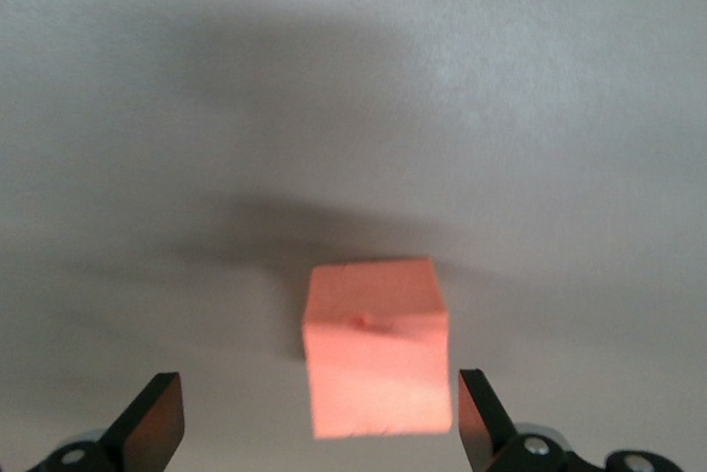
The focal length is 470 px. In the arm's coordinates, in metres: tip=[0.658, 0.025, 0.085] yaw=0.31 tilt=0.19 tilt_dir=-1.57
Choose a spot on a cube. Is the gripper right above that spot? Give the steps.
Cube: at (377, 363)
Going straight down, the gripper lands at: (331, 323)
Error right in the image ≈ 0.020 m
Error up in the image ≈ -0.016 m
Image right, in the arm's axes = (cos(yaw), sin(yaw)) = (cos(0.31), sin(0.31)) = (0.952, 0.305)
Image up, in the arm's axes = (-sin(yaw), cos(yaw)) = (-0.305, 0.952)
Move = error right × image right + error up × image up = 0.020 × (0.952, 0.305) + (-0.016) × (-0.305, 0.952) = (0.024, -0.009) m
Goal = tip + move = (0.658, 0.025) + (0.024, -0.009) = (0.682, 0.016) m
Distance to move = √(0.024² + (-0.009)²) = 0.026 m
Lined up (within 0.02 m)? 0.026 ≥ 0.02, so no
